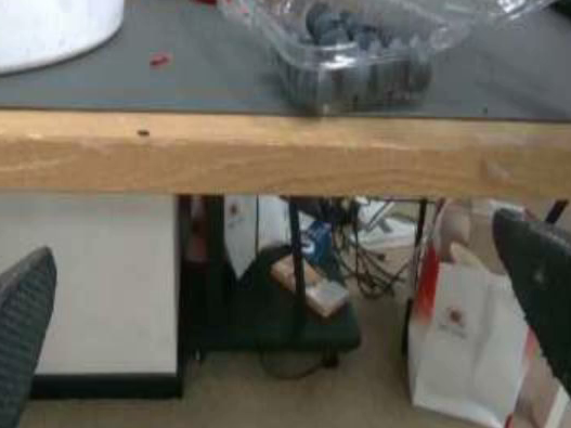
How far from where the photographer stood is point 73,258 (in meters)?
1.021

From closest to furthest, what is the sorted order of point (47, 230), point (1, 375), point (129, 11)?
point (1, 375) → point (129, 11) → point (47, 230)

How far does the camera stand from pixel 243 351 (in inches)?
48.96

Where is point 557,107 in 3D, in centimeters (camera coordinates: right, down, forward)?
(15.3, -4.5, 31.4)

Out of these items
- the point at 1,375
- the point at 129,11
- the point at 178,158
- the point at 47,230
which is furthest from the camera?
the point at 47,230

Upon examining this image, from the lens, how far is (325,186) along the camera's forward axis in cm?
26.2

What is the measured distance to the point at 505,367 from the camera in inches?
45.44

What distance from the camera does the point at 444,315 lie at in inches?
45.42

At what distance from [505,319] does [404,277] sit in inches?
18.65

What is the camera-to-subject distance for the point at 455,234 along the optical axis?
117.6 centimetres

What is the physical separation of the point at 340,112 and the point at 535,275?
17.4cm

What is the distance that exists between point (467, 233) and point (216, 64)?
37.94 inches

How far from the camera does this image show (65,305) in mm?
1056

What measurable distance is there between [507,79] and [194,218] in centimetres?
104.1

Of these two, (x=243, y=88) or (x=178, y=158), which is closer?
(x=178, y=158)

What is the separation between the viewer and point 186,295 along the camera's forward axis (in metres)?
1.304

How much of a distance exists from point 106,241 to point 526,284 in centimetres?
98.7

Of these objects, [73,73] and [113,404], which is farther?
[113,404]

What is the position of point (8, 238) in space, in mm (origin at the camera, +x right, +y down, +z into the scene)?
(-551, 38, 990)

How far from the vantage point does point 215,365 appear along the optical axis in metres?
1.250

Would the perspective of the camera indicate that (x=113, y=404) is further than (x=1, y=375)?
Yes

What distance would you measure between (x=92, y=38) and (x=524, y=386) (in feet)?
3.976

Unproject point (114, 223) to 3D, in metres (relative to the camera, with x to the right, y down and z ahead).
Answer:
(-0.336, 0.014, 1.004)
